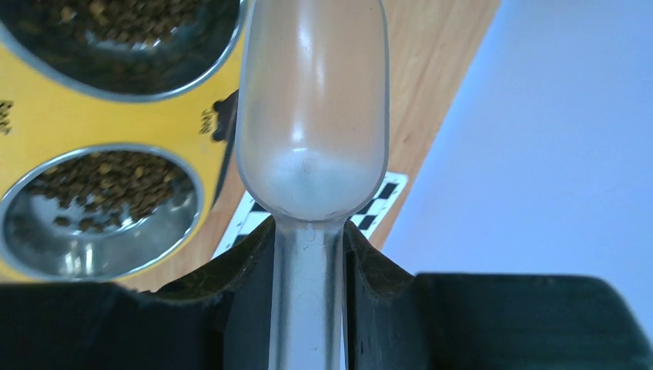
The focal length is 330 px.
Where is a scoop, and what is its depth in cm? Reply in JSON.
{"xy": [311, 126], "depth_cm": 13.9}
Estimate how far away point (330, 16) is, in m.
0.135
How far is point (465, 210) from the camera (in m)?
0.602
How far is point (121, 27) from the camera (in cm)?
21.1
